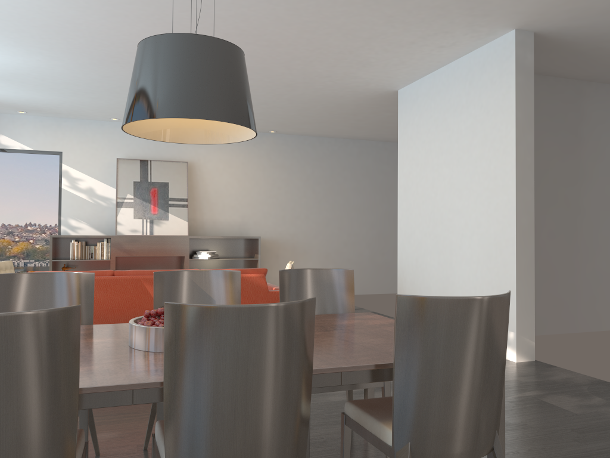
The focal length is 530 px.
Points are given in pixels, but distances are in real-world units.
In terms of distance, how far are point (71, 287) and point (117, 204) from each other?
652 cm

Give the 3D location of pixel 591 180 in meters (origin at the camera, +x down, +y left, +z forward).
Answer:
(-0.55, -3.61, 6.66)

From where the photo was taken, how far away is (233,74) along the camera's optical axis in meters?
2.13

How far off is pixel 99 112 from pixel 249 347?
8.00m

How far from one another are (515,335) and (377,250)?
5.95 metres

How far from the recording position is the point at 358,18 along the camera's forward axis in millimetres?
4810

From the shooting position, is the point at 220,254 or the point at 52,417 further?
the point at 220,254

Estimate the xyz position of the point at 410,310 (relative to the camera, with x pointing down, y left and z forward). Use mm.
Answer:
(288, -353, 1772)

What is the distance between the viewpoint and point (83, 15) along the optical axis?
477cm

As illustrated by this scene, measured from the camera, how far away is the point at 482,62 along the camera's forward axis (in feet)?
18.0

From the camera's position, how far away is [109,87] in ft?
23.2

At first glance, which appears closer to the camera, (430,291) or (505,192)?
(505,192)

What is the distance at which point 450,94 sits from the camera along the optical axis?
19.7ft

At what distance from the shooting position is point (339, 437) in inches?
121

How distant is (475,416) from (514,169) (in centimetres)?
367

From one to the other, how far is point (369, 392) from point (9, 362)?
7.20 ft

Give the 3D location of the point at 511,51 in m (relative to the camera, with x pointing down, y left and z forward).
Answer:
(-1.65, -1.98, 5.06)

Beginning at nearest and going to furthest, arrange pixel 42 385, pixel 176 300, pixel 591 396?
1. pixel 42 385
2. pixel 176 300
3. pixel 591 396

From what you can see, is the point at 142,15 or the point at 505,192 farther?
the point at 505,192

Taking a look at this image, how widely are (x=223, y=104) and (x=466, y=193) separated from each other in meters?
4.18

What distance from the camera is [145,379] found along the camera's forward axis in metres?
1.65

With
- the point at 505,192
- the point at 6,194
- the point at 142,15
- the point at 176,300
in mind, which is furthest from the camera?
the point at 6,194

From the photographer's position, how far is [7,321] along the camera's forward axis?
1.30 meters
